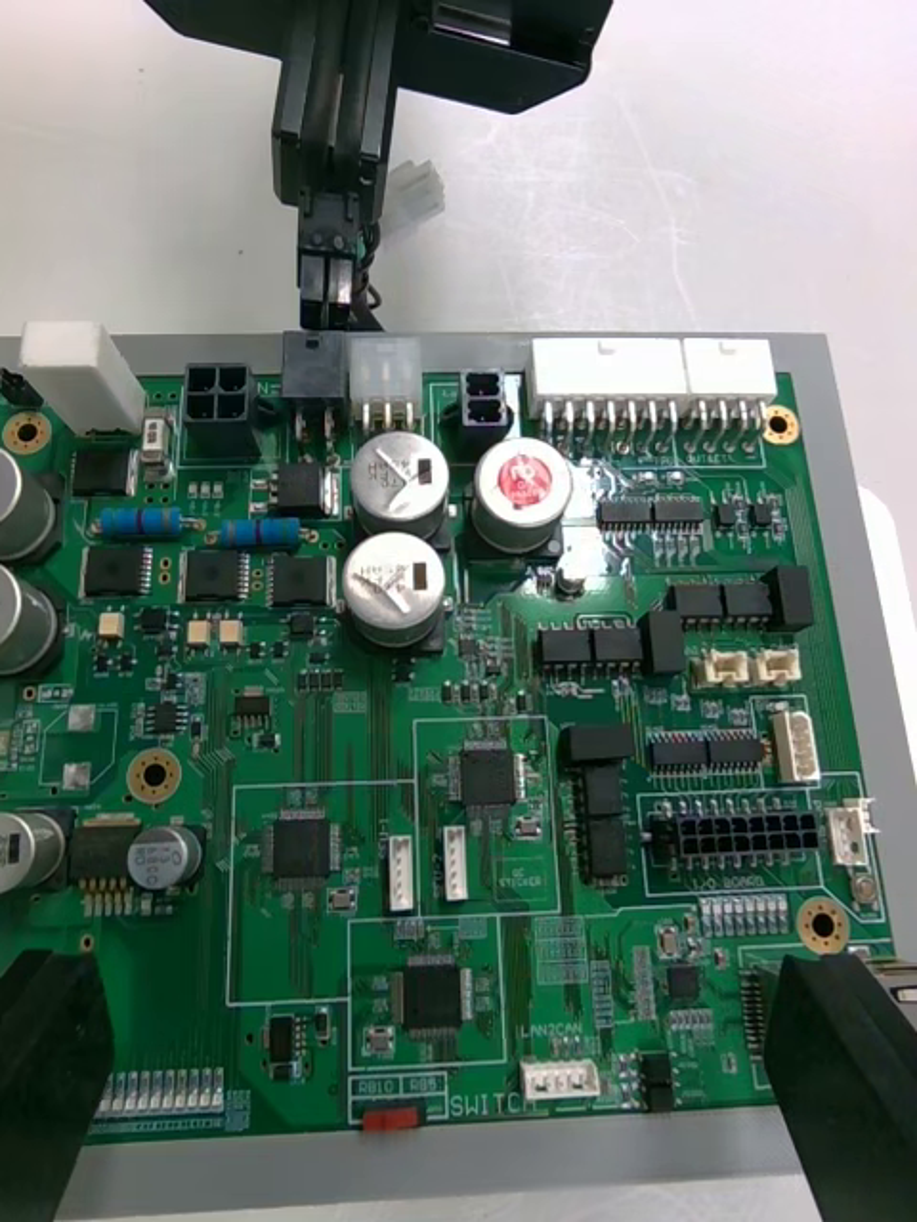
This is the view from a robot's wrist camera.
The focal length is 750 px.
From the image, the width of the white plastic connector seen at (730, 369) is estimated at 2 cm.
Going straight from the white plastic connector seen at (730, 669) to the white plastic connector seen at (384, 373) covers 9 cm.
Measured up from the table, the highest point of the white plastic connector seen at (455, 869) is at 16 cm.
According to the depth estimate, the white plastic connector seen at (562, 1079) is 12 cm from the camera.
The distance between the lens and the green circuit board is 13 cm.
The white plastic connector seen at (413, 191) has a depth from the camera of 19 cm.
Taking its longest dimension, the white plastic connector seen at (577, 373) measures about 3 cm.
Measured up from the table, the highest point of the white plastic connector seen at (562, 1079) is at 16 cm.
